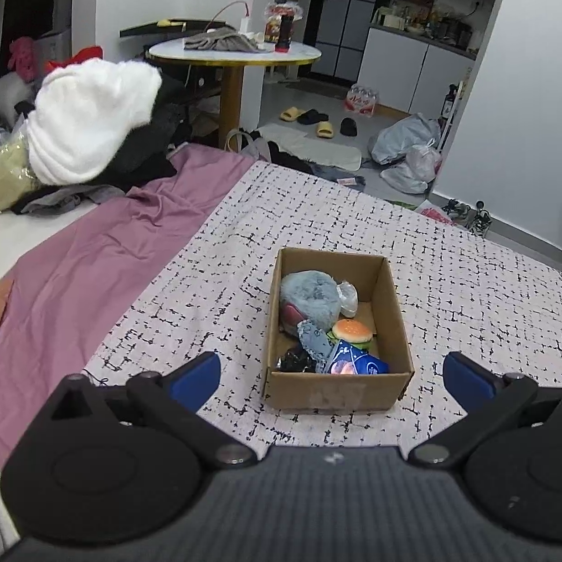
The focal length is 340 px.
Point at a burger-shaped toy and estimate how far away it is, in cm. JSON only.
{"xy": [353, 332], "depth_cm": 44.8}
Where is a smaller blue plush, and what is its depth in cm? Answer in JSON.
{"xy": [313, 339], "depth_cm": 41.6}
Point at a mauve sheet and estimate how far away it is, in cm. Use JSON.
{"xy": [110, 252], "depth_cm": 52.9}
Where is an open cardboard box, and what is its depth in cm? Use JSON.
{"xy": [338, 389], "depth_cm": 35.3}
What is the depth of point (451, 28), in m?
2.192
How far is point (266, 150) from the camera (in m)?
1.332
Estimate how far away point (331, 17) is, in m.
2.629
